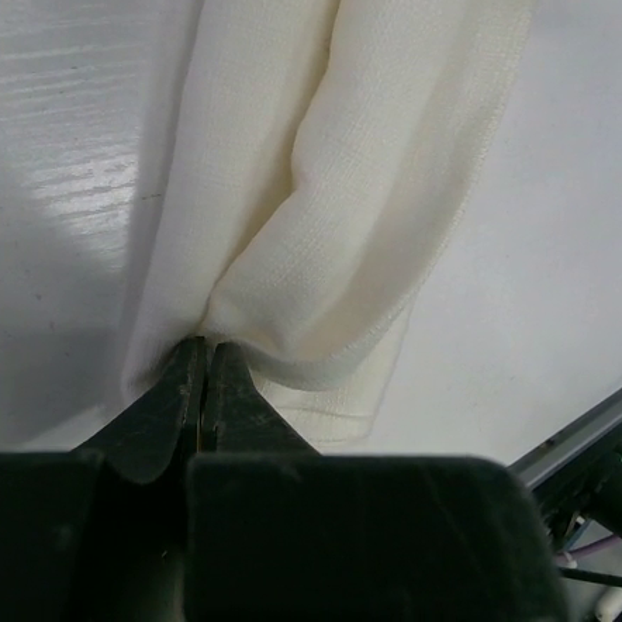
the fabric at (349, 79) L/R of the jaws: right
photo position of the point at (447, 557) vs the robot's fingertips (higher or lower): lower
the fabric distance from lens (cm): 13.4
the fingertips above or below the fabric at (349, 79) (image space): below
